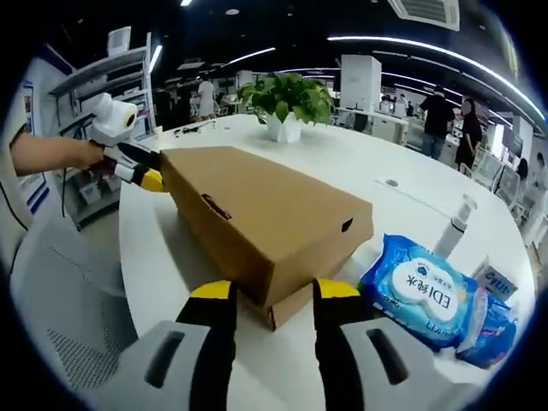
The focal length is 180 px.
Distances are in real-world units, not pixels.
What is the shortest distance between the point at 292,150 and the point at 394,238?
1.601 ft

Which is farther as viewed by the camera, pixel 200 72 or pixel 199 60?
pixel 200 72

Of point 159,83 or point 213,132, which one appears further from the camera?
point 159,83

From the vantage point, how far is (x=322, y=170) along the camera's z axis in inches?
18.52

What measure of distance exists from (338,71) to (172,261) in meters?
6.277

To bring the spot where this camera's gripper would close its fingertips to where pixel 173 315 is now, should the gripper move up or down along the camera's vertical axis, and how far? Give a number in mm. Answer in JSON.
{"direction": "down", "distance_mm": 78}

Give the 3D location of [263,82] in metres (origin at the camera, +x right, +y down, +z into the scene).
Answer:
(-0.039, -0.425, 0.539)

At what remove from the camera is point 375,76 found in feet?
12.139

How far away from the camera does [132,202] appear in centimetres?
35.9

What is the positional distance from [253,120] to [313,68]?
5.241 m

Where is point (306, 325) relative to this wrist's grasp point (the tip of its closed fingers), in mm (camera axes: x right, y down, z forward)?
(22, 75, 28)

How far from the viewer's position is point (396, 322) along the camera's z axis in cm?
13.2

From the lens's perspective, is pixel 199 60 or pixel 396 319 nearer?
pixel 396 319

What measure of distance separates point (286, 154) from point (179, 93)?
5.568 m

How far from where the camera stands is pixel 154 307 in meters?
0.160

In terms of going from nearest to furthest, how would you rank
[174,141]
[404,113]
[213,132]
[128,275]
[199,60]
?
1. [128,275]
2. [174,141]
3. [213,132]
4. [404,113]
5. [199,60]

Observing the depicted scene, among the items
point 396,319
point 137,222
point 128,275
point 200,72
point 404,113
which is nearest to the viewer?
point 396,319

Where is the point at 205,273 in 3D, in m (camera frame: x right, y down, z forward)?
(-0.090, 0.094, 0.213)

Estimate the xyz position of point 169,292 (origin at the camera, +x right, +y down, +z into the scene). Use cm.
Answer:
(-13.4, 11.6, 18.3)

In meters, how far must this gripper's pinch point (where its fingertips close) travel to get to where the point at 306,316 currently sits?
0.082

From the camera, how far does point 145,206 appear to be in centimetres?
34.3

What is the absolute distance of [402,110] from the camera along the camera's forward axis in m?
3.665

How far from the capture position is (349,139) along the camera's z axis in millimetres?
788

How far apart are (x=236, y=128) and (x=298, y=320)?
105.2cm

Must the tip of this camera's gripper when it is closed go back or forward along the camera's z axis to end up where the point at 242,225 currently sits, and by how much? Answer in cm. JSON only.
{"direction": "back", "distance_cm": 2.0}

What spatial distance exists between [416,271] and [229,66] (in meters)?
7.018

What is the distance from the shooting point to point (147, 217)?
1.023ft
